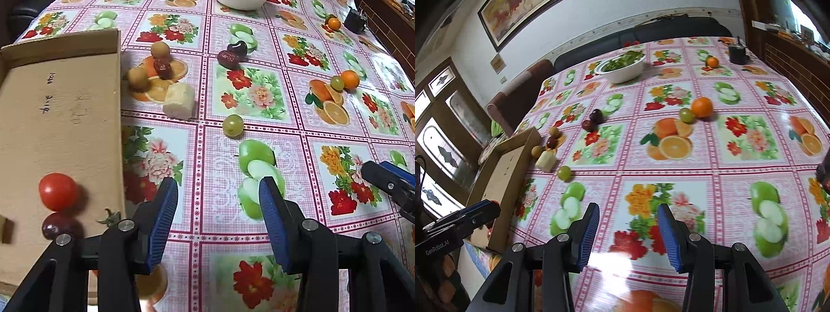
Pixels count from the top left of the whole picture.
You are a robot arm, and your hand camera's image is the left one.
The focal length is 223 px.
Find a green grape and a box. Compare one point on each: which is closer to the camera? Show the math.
Green grape: pixel (232, 125), depth ≈ 22.8 cm
Box: pixel (49, 112), depth ≈ 20.0 cm
Comparison: 20.0 < 22.8
Answer: box
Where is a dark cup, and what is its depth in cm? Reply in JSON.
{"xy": [355, 21], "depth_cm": 48.2}
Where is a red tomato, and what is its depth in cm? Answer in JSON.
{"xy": [58, 192], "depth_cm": 13.4}
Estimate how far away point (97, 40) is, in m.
0.256
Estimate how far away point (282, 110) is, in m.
0.276
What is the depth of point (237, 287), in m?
0.145
